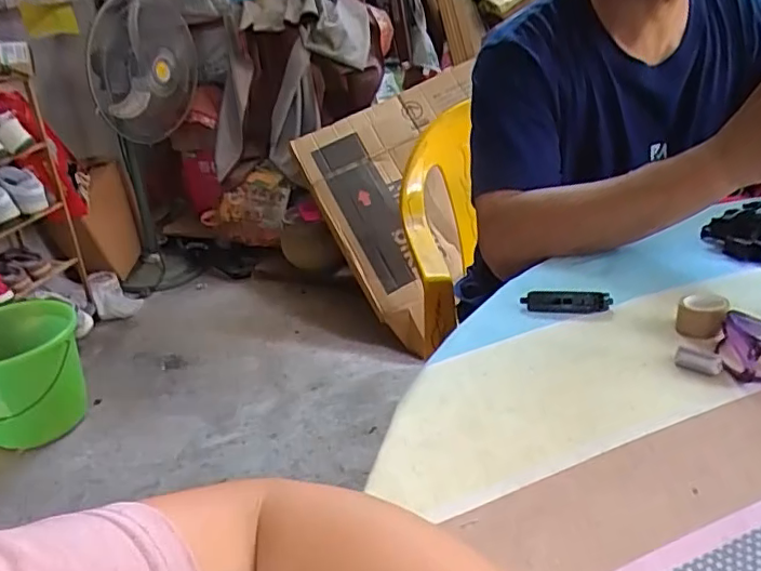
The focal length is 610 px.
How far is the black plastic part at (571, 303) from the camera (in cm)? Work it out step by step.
Edges: (520, 302), (612, 302)
Real span ≈ 8.1 cm
Span in the image = 612 - 520 = 92 px
Distance = focal length * real span / span in the image = 610 * 8.1 / 92 = 53.7 cm
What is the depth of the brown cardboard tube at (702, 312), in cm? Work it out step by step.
Edges: (676, 314), (727, 314)
Real span ≈ 4.0 cm
Span in the image = 727 - 676 = 51 px
Distance = focal length * real span / span in the image = 610 * 4.0 / 51 = 47.8 cm
